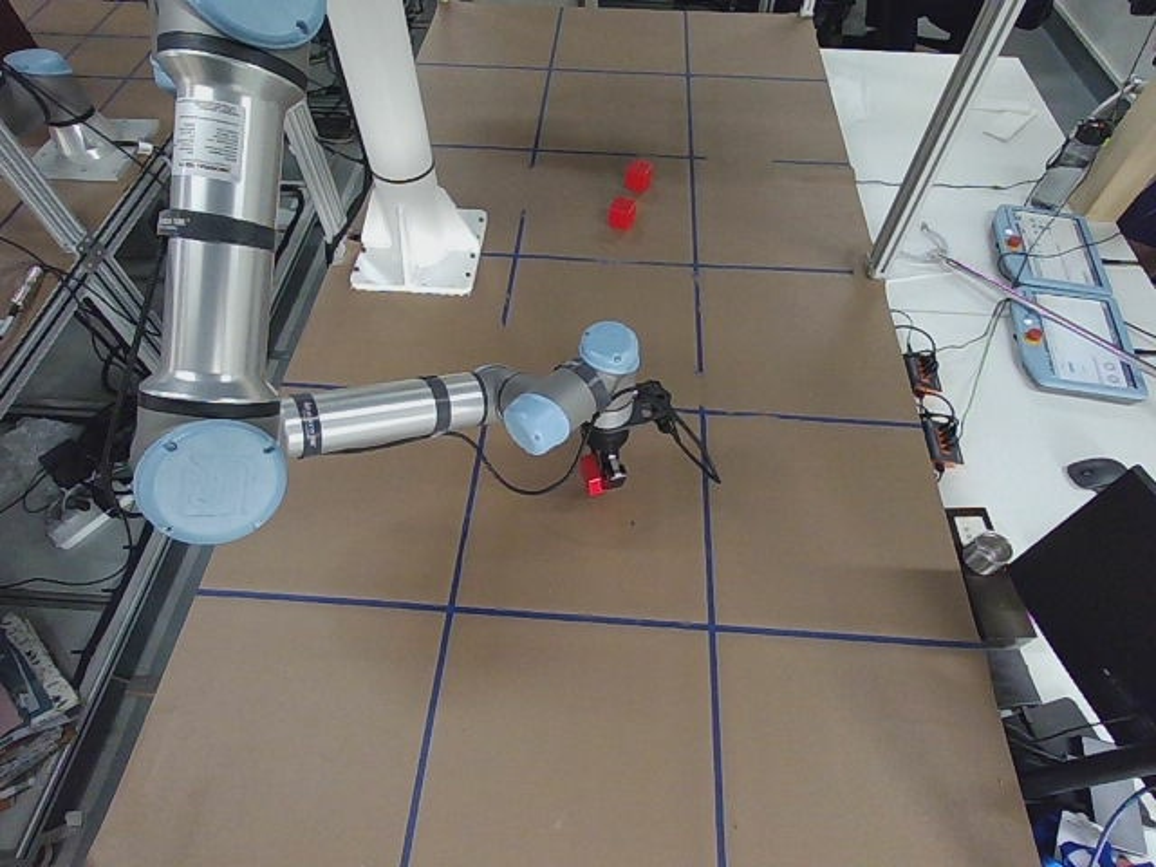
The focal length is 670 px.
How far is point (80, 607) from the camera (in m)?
1.772
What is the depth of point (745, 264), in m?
1.471
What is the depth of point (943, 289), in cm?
157.2
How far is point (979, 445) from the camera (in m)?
1.317
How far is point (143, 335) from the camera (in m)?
0.564
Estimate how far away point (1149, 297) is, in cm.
156.7
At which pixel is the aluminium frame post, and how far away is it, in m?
(979, 47), 1.050 m
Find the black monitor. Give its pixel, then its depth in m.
(1090, 589), 0.859 m
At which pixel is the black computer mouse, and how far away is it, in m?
(1095, 474), 1.259 m
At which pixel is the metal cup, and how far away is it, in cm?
(983, 555), 108.4 cm
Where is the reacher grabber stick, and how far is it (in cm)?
(943, 253), 164.8 cm
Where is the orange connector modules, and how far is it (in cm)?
(940, 430), 128.9 cm
